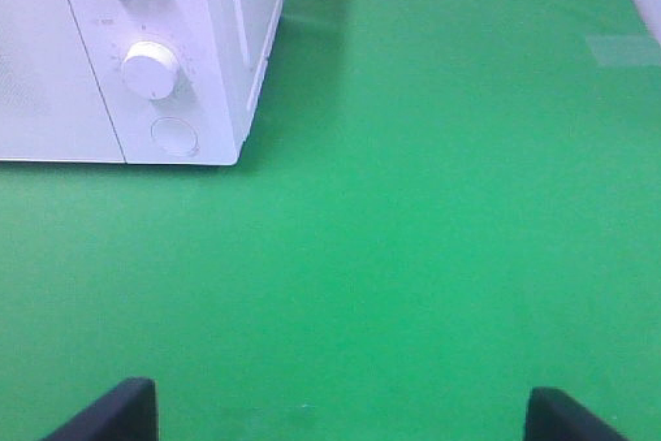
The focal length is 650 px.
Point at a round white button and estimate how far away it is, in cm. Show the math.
Location: (151, 66)
Opposite edges: (139, 93), (163, 46)
Apparent size = √((163 − 139)² + (93 − 46)²) = 53 px
Physical size ≈ 3.7 cm
Depth = focal length × physical size ÷ apparent size = 650 × 3.7 ÷ 53 = 45.4 cm
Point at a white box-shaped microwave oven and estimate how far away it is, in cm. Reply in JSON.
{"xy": [109, 66], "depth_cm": 45.6}
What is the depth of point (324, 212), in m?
0.506
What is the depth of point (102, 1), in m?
0.421
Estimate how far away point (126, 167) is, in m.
0.544
